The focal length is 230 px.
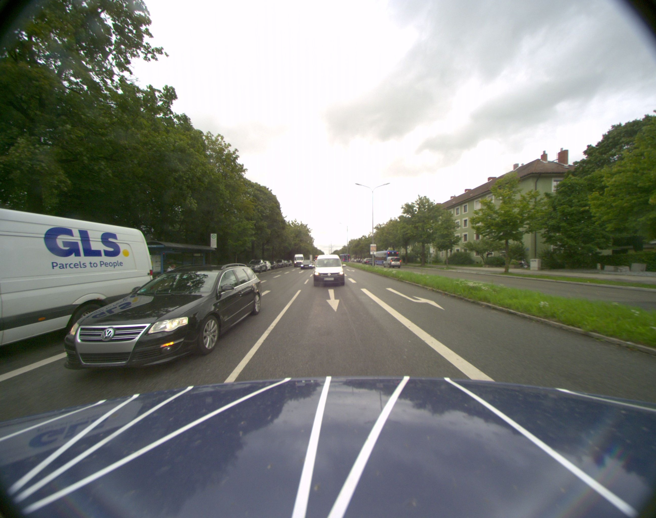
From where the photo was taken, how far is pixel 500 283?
15.1m

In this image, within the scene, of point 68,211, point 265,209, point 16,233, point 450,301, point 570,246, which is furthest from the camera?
point 265,209

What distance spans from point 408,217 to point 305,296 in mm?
33861

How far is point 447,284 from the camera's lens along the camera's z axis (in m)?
10.2

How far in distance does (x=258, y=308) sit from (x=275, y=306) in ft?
5.89

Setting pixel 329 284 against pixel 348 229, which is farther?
pixel 348 229

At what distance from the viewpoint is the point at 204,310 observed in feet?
12.9

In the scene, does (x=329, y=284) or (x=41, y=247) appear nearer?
(x=41, y=247)

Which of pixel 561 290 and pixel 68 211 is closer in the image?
pixel 561 290

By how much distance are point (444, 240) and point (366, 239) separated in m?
50.0

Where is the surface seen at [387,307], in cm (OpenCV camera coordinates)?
(198, 156, 781)

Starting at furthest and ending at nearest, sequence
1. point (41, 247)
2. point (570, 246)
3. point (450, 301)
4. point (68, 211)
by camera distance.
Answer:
point (570, 246), point (68, 211), point (450, 301), point (41, 247)

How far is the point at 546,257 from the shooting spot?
2397 cm

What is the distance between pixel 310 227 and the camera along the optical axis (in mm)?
67220

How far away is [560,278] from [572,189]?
9.87 m

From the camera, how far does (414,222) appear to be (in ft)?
130

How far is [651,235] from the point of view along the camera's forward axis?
1194 cm

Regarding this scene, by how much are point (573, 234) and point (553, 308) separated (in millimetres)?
21582

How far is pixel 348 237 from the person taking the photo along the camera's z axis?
56946 millimetres

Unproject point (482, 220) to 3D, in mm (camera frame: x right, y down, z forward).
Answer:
(13799, -3732, 20780)

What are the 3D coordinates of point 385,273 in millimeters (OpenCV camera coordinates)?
(4535, 955, 18733)

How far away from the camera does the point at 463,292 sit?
27.8ft

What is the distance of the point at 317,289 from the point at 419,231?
3176 centimetres
